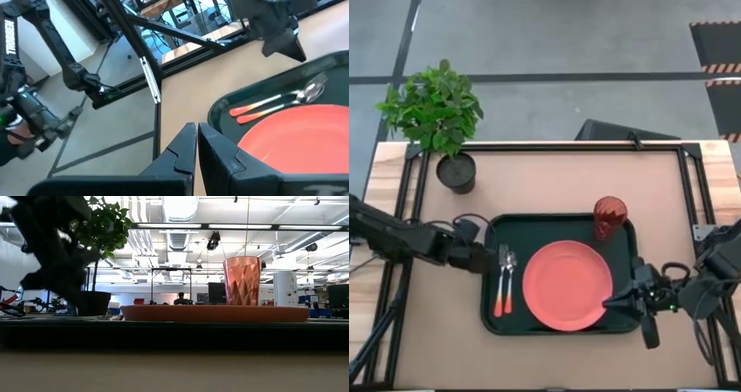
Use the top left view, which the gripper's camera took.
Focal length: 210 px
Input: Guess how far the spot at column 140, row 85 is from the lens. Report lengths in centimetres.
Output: 73.7 cm
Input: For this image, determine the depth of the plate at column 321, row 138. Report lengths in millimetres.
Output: 312 mm
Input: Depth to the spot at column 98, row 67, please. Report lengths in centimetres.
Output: 345.1 cm
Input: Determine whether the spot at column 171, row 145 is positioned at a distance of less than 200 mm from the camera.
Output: Yes
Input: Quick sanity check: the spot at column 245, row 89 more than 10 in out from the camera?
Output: Yes
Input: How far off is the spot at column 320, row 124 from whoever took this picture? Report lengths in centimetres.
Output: 32.1 cm
